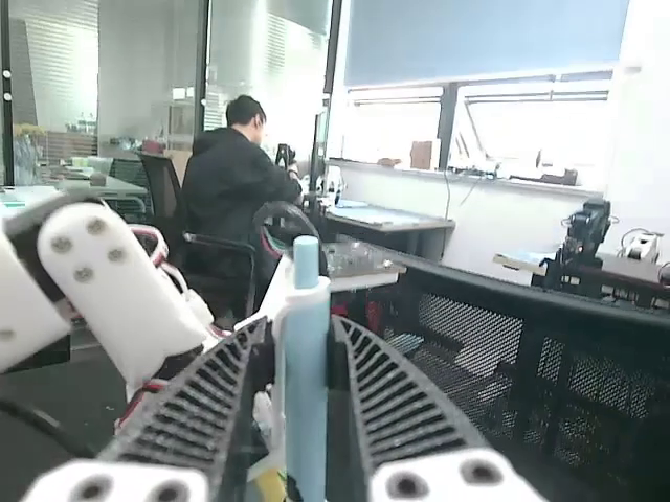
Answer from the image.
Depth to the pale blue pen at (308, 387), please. About 0.4 feet
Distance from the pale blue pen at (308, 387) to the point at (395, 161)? About 9.4 feet
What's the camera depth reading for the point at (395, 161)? About 9.5 feet
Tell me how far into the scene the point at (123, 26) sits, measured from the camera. About 8.2 feet
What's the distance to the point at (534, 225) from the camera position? About 7.8 feet
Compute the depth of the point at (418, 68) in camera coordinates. About 8.7 feet
